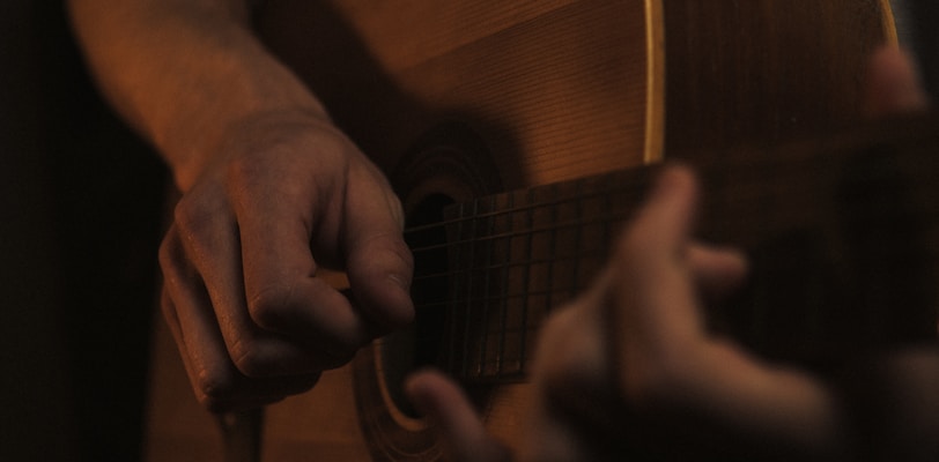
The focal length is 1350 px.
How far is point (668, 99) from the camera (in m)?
0.40
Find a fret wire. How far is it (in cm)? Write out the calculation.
Pixel: (486, 305)
Edges: (481, 370), (493, 196)
Apparent size = sqrt((493 - 481)^2 + (370 - 196)^2) = 174 px
True size: about 5.3 cm
Distance from the camera = focal length * true size / apparent size = 1350 * 5.3 / 174 = 41.1 cm
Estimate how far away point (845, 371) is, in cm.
31.7
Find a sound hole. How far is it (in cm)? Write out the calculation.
Pixel: (426, 303)
Edges: (403, 411), (440, 194)
Apparent size = sqrt((440 - 403)^2 + (411 - 194)^2) = 220 px
True size: about 7.6 cm
Distance from the camera = focal length * true size / apparent size = 1350 * 7.6 / 220 = 46.6 cm
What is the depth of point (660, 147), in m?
0.39
